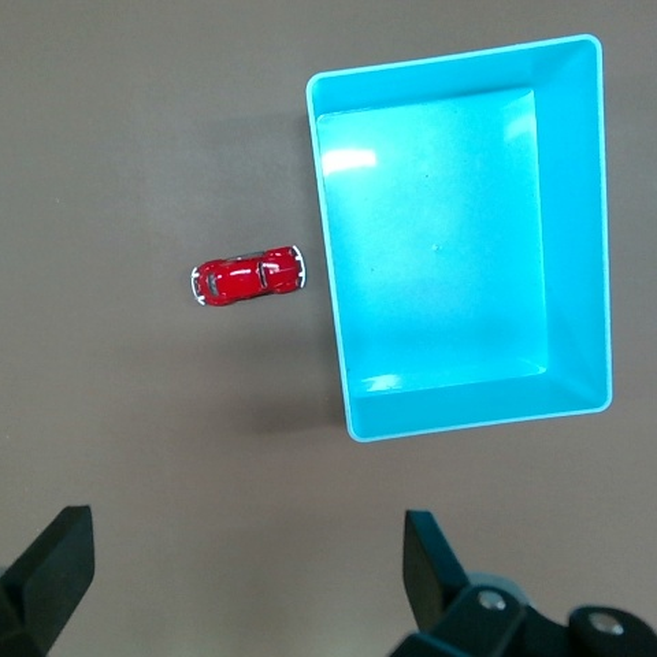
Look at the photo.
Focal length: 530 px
The gripper-frame move from the fingertips to the car near (227, 281) is 4 cm to the left, 7 cm up and 37 cm forward.
